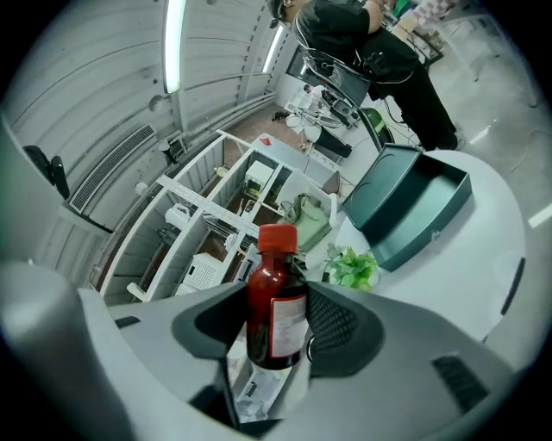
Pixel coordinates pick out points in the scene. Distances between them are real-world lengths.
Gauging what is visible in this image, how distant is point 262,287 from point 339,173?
1.505m

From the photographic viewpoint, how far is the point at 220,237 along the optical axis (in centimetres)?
158.2

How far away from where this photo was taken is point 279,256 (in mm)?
92

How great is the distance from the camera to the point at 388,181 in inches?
9.85

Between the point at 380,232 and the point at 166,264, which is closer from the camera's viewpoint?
the point at 380,232

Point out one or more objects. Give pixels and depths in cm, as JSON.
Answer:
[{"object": "small bottle", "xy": [273, 288], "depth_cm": 8.3}]

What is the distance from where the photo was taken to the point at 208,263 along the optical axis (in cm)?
90.4

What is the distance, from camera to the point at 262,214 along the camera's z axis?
6.344 ft

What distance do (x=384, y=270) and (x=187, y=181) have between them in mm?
1674

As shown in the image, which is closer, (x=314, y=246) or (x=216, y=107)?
(x=314, y=246)

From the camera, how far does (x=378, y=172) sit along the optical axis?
0.963 ft

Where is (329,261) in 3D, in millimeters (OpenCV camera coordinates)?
(148, 120, 334)

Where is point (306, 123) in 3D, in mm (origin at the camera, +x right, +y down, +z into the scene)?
(517, -1602, 1894)

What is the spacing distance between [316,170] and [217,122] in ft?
6.814

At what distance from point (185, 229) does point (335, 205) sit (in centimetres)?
110.4

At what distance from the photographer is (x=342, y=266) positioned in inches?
10.63

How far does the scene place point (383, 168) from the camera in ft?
0.914

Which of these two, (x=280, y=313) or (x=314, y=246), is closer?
(x=280, y=313)
